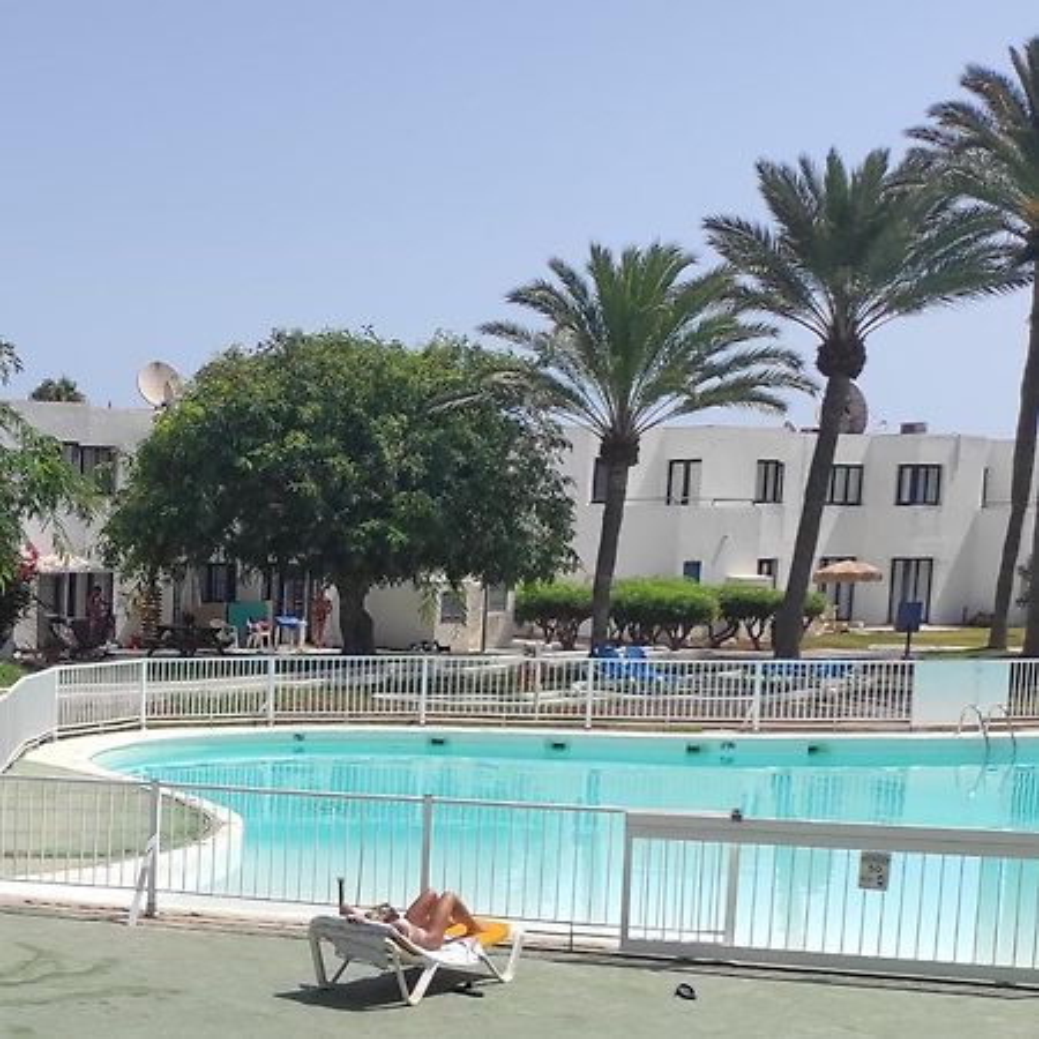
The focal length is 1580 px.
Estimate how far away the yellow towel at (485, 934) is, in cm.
957.8
